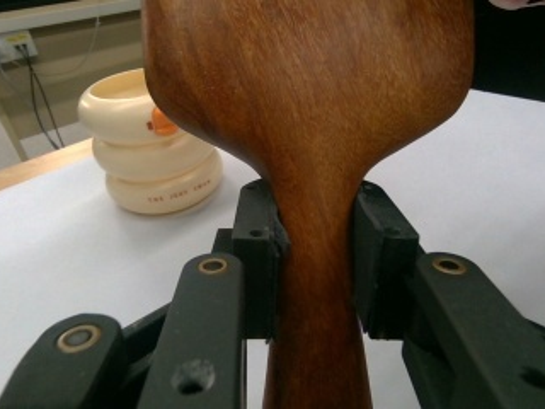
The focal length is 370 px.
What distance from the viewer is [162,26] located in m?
0.079

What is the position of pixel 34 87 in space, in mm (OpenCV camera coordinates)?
(-870, -428, 1342)

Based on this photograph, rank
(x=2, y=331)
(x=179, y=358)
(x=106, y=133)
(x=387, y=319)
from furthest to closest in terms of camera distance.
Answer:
1. (x=106, y=133)
2. (x=2, y=331)
3. (x=387, y=319)
4. (x=179, y=358)

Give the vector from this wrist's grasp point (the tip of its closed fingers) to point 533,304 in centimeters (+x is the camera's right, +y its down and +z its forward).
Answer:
(14.5, 5.7, 10.6)

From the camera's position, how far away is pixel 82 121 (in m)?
0.282

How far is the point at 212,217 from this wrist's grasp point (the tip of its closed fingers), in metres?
0.210

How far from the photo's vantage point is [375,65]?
0.250 feet

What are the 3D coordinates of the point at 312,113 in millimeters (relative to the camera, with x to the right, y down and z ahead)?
(8, -19, 77)

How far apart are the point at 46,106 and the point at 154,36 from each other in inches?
62.25

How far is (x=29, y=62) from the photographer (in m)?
1.304

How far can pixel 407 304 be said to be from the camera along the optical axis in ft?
0.236

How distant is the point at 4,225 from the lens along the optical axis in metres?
0.322

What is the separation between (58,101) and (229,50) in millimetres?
1606

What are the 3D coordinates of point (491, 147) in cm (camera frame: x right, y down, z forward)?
(22.0, -5.7, 37.1)

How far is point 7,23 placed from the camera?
1222 mm

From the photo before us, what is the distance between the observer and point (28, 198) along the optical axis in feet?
1.164

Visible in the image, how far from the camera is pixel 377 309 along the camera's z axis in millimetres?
73

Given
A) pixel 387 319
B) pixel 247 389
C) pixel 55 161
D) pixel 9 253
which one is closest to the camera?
pixel 387 319

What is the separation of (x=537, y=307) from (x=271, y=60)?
0.228 meters

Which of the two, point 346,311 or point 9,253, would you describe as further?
point 9,253

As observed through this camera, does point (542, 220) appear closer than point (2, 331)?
No

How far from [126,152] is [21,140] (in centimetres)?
142.7

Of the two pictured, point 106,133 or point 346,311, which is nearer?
point 346,311

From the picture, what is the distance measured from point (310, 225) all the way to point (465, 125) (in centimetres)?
40.3

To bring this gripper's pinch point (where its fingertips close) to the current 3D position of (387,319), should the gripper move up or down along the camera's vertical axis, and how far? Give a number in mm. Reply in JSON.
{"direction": "down", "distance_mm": 21}

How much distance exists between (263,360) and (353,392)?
5.25 inches

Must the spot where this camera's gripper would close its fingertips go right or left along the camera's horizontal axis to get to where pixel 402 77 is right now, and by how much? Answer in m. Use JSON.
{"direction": "right", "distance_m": 0.018}
